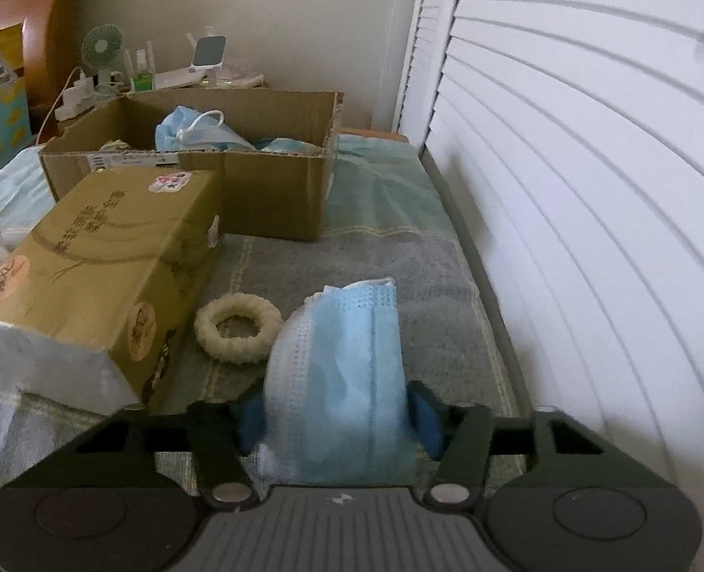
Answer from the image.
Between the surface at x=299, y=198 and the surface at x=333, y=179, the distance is 9.9 cm.
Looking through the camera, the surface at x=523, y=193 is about 21.7 cm away.
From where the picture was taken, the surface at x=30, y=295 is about 11.0 cm away.
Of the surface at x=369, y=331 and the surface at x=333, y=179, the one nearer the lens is the surface at x=369, y=331.
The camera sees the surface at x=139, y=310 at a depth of 12.5 cm.
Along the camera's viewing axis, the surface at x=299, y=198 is 22.2 cm out.
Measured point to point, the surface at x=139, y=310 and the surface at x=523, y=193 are 22.4 cm apart.
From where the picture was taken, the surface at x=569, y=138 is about 16.5 cm away.
